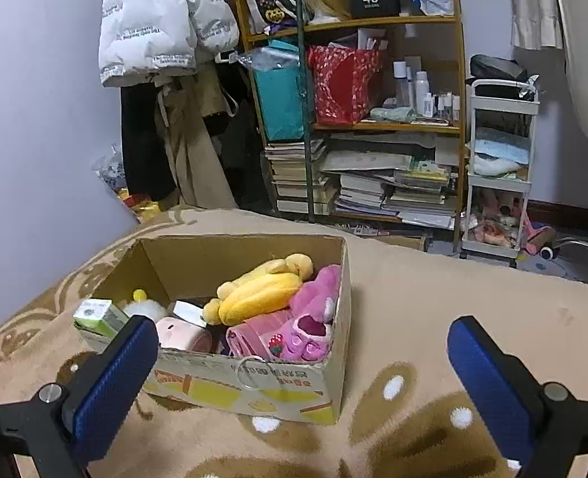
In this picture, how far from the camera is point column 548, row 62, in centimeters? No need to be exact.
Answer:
It's roughly 79 centimeters from the lens.
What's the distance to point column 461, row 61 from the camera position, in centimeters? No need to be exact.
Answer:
It's roughly 75 centimeters from the lens.
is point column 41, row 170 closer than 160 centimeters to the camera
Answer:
yes
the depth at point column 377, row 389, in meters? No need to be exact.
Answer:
0.30 meters from the camera.
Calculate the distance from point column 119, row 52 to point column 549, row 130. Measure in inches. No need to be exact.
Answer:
Roughly 55 inches in a straight line.
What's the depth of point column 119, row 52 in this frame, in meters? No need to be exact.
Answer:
Around 0.77 meters.
